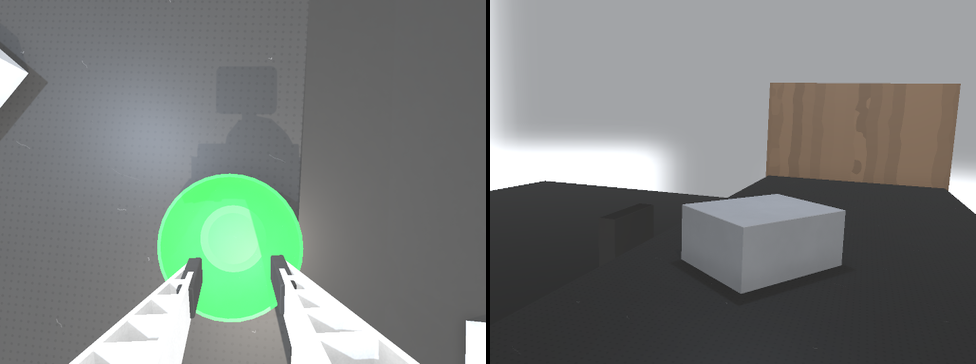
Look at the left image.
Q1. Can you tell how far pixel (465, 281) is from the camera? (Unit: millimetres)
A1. About 975 millimetres from the camera.

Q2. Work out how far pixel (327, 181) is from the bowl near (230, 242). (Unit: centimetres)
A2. 89.8 centimetres

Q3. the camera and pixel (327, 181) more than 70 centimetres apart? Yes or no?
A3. yes

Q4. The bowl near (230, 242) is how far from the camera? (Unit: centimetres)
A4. Looks like 23.5 centimetres.

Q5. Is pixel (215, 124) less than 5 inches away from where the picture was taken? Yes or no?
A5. no

